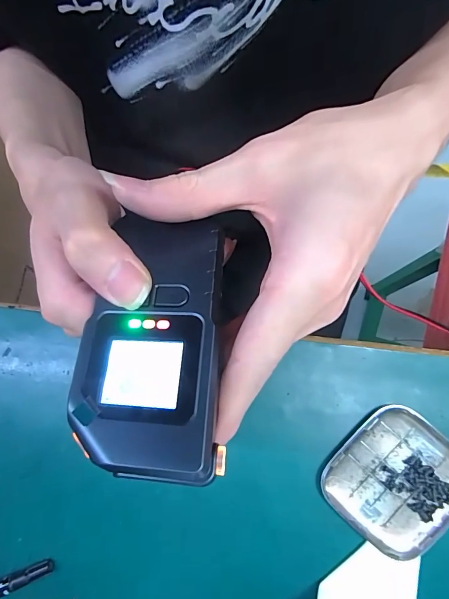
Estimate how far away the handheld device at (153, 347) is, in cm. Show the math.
Endpoints: (144, 218), (144, 480)
Actual size ≈ 10.5 cm
Size in the image = 480 - 218 = 262 px
Focal length ≈ 360 px
Depth = focal length · actual size / size in the image = 360 · 10.5 / 262 = 14.4 cm
